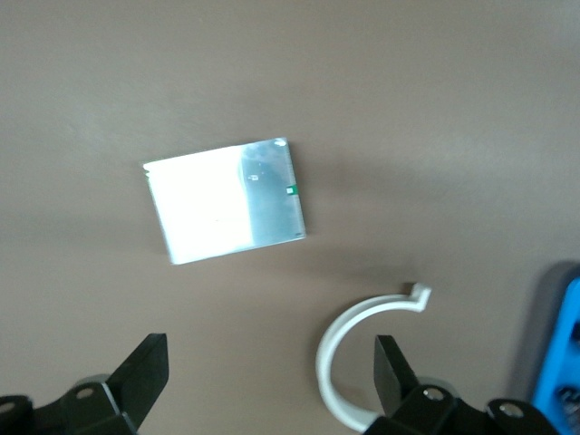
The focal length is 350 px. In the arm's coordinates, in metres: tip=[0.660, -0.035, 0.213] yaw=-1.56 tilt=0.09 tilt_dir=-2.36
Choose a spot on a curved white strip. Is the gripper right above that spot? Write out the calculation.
Curved white strip: pixel (357, 417)
Going straight down, the gripper lands at: (270, 248)
Error right in the picture ≈ 0.096 m
Error up in the picture ≈ -0.203 m
Picture right, in the arm's axes = (cos(yaw), sin(yaw)) = (cos(-1.56), sin(-1.56)) = (0.011, -1.000)
Picture up, in the arm's axes = (-sin(yaw), cos(yaw)) = (1.000, 0.011)
Move = error right × picture right + error up × picture up = 0.096 × (0.011, -1.000) + (-0.203) × (1.000, 0.011) = (-0.202, -0.098) m
Target = tip + move = (0.660, -0.035) + (-0.202, -0.098) = (0.458, -0.133) m
Distance to move = √((-0.202)² + (-0.098)²) = 0.225 m
Lined up (within 0.02 m)? 0.225 ≥ 0.02, so no
